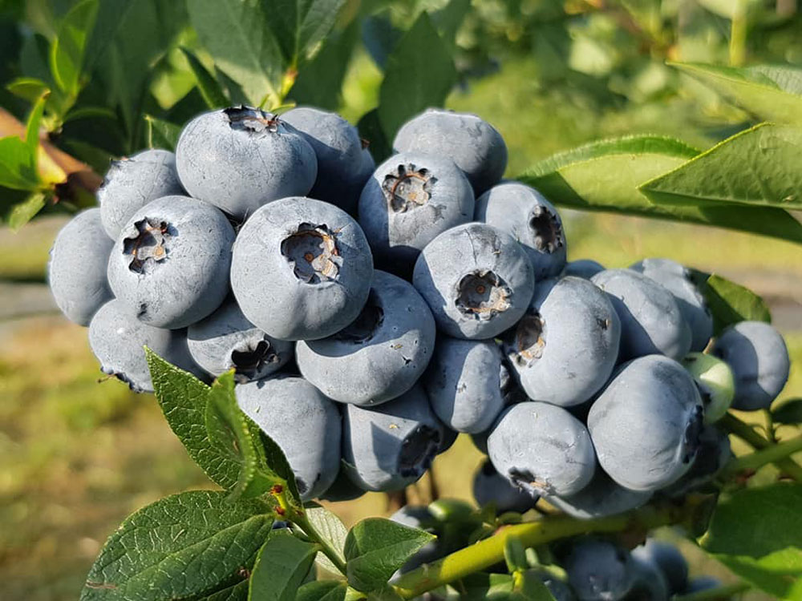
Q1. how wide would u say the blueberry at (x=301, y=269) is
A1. Just about 0.7 inches.

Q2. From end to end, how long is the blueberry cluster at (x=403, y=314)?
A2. 3.7 inches, roughly.

